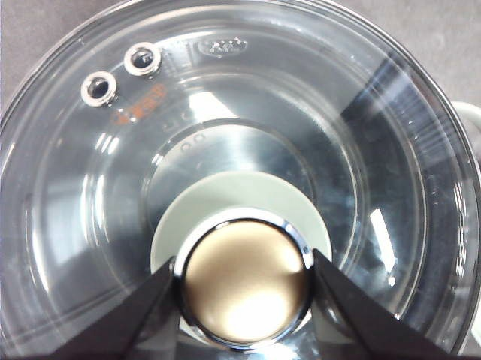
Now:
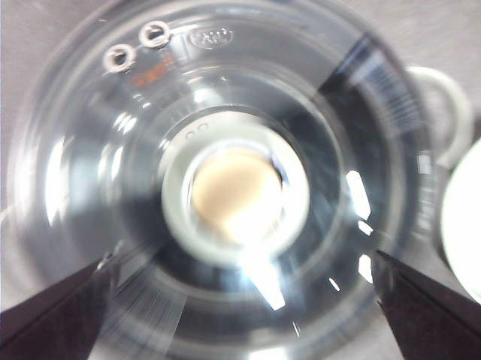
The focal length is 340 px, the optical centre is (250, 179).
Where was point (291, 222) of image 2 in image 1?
hidden
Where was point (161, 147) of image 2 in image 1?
[153, 163]
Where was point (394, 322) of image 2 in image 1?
on the gripper
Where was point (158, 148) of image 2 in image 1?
[151, 163]
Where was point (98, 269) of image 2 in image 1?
on the gripper
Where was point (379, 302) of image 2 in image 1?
on the gripper
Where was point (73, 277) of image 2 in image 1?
on the gripper
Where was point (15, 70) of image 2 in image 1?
out of view
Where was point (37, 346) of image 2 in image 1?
on the gripper
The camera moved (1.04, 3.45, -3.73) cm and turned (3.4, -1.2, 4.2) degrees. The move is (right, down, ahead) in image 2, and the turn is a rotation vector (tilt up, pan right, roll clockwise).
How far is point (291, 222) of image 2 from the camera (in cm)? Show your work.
Same point in image 1: hidden, so can't triangulate
Depth by eye ≈ 17.0 cm
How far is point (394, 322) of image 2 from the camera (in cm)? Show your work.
Same point in image 1: it moves with the camera, so can't triangulate
Depth by eye ≈ 10.3 cm
